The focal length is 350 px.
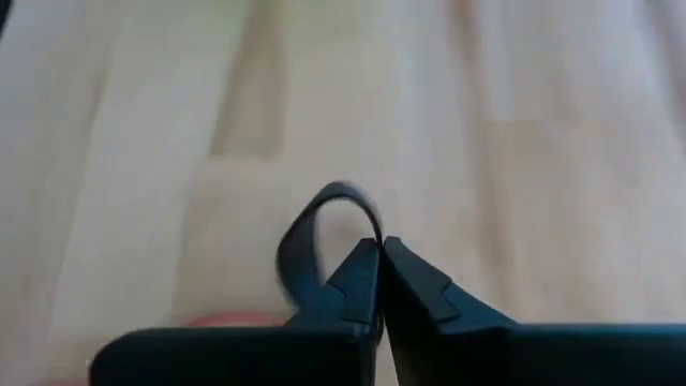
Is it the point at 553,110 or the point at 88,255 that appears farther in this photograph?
the point at 553,110

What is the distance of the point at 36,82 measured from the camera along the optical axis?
15.2cm

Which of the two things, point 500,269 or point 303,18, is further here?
point 303,18

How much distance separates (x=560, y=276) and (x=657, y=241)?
0.046 m

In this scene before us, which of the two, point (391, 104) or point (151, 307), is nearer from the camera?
point (151, 307)

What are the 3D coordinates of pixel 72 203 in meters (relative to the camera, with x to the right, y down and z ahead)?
(-0.111, 0.004, 0.137)

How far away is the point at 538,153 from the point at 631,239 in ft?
0.165

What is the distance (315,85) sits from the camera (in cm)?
15.7

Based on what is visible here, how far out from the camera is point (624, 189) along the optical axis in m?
0.149

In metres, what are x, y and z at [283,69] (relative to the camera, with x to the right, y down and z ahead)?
(-0.030, -0.057, 0.159)

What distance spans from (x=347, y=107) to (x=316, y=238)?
6.0 centimetres

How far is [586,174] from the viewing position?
0.150 metres

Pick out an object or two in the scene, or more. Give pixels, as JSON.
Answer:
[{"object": "black rubber band", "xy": [311, 231]}]

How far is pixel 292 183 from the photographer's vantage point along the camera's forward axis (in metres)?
0.143

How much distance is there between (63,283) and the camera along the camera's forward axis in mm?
129

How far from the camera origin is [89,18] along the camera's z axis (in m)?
0.163

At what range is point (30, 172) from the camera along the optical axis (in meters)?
0.141

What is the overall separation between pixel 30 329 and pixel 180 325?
0.173 feet
